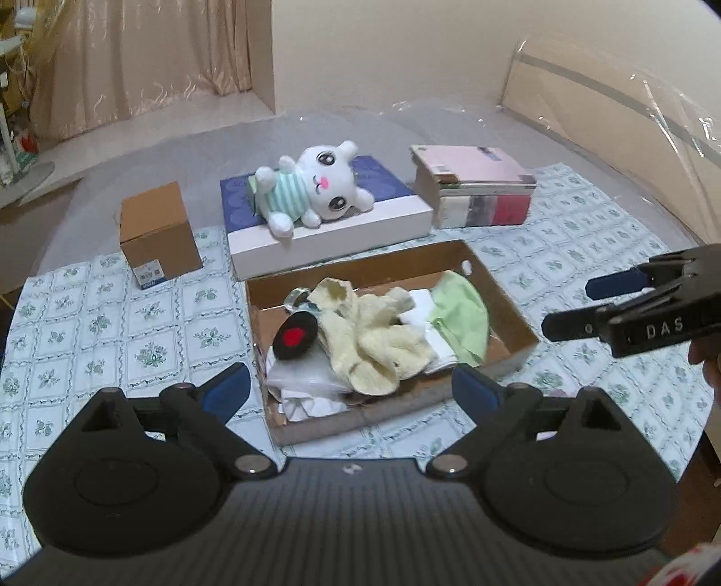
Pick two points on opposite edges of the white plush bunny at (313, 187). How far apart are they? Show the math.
Physical span ≈ 16.2 cm
Endpoints: (256, 207), (353, 174)
Span in pixels = √((353 - 256)² + (207 - 174)²) = 102 px
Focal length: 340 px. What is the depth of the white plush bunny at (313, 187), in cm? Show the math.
Depth = focal length × physical span / span in pixels = 340 × 16.2 / 102 = 54.0 cm
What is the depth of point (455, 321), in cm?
42.0
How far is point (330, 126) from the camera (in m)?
1.050
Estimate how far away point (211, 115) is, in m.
1.276
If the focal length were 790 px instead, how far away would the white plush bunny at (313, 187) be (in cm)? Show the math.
Depth = focal length × physical span / span in pixels = 790 × 16.2 / 102 = 125.5 cm
